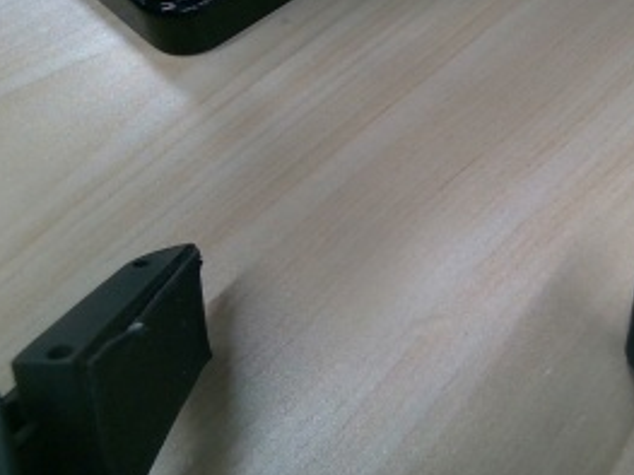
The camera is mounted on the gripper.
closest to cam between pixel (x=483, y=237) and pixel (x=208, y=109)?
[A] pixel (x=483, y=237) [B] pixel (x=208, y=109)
A
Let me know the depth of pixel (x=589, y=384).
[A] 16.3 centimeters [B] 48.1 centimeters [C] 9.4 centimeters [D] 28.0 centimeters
C
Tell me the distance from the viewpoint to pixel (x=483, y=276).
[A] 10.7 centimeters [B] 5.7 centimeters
A
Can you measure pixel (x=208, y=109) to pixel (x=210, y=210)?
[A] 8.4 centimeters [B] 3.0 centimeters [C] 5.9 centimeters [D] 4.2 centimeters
B
